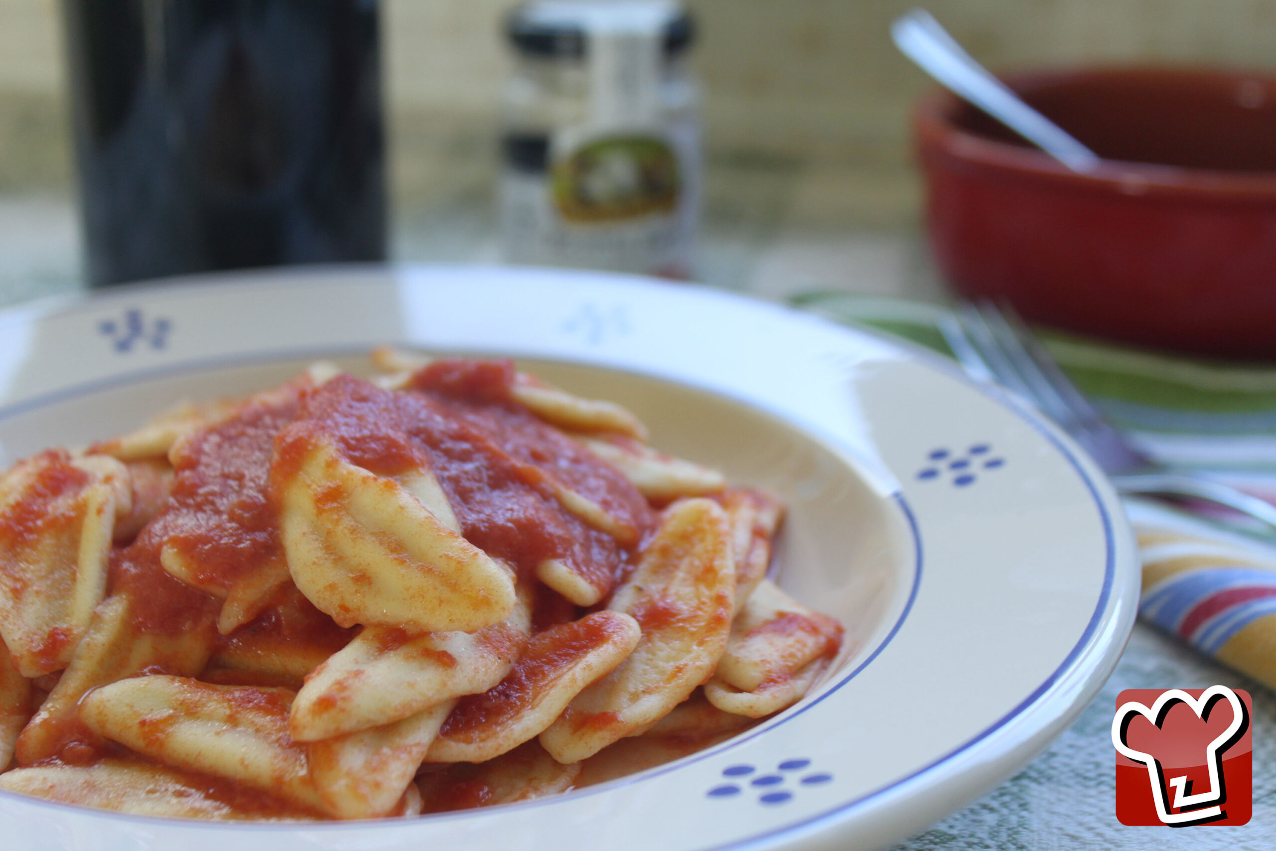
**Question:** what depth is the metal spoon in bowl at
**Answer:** 711mm.

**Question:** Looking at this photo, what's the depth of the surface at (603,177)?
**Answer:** 669mm.

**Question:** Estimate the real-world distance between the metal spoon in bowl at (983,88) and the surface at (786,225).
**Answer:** 152mm.

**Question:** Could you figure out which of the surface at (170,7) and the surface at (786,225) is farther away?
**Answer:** The surface at (786,225).

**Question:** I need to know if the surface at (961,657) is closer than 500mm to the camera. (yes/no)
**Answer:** Yes.

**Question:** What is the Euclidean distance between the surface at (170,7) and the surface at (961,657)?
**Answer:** 327mm.

